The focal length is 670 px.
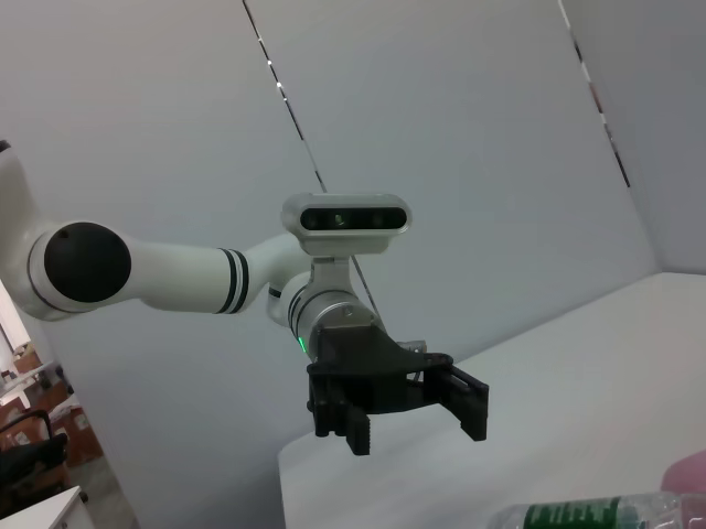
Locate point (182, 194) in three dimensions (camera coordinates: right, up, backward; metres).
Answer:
(-0.232, 0.094, -0.874)

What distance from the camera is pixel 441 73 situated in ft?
2.994

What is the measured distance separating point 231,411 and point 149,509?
16.5cm

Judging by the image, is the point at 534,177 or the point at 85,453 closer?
the point at 534,177

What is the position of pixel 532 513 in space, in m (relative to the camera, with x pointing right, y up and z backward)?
(0.108, -0.155, -0.422)

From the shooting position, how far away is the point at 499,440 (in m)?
0.660

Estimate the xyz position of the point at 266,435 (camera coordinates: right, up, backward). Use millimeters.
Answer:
(-128, -232, -913)

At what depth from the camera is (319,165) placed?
0.902 m

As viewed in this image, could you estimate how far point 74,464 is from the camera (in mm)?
4107

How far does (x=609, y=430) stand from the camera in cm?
59.1

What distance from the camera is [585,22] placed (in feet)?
2.936

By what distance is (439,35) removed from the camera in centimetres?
90.7

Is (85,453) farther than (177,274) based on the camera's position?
Yes

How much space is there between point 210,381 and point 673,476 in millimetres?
598

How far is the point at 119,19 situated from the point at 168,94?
106 mm

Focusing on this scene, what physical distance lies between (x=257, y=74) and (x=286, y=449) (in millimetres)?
499

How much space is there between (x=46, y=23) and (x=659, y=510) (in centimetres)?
83.9

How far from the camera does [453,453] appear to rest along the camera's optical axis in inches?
26.51

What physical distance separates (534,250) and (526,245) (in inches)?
0.55

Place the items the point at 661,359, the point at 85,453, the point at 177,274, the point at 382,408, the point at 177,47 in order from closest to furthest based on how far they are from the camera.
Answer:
the point at 382,408 < the point at 177,274 < the point at 661,359 < the point at 177,47 < the point at 85,453

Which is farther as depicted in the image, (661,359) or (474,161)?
(474,161)

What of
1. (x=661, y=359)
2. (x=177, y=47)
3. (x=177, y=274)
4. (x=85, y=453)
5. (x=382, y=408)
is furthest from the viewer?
(x=85, y=453)

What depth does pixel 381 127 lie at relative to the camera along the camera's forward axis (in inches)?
35.80
